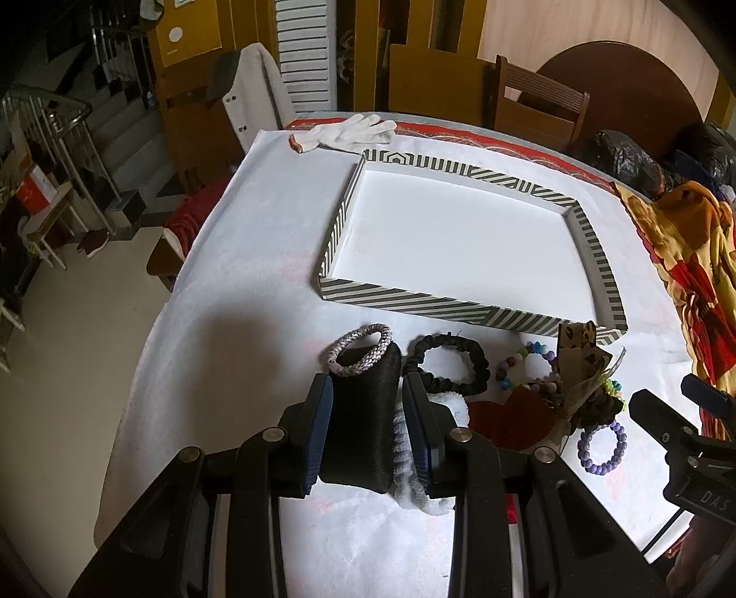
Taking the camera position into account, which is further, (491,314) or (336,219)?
(336,219)

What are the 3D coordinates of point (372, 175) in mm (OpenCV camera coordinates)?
(5, -184, 360)

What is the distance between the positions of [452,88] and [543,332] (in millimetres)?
909

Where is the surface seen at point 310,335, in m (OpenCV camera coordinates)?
(-0.050, 0.023, 0.242)

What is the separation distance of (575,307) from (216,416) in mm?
383

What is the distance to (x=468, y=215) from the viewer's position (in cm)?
32.7

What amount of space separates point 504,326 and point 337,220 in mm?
189

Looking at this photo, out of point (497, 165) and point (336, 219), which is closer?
point (336, 219)

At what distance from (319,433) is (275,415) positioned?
0.14 meters

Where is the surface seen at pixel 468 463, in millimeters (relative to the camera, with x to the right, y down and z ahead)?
(26, 41, 63)

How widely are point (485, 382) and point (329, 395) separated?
0.16 metres

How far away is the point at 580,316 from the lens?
259 millimetres

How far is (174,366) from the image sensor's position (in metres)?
0.22

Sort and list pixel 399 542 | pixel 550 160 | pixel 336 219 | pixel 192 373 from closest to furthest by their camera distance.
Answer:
pixel 399 542 → pixel 192 373 → pixel 336 219 → pixel 550 160

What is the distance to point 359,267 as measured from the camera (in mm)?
277

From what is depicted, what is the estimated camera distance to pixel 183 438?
0.19m

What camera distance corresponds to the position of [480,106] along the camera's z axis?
0.74 meters

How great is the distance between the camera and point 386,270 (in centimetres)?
27.7

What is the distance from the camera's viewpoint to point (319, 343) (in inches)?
9.34

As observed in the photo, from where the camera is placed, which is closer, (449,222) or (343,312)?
(343,312)

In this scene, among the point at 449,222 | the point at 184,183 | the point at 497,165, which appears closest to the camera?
the point at 449,222

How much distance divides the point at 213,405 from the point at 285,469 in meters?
0.18

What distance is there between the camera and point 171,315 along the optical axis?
0.25 m
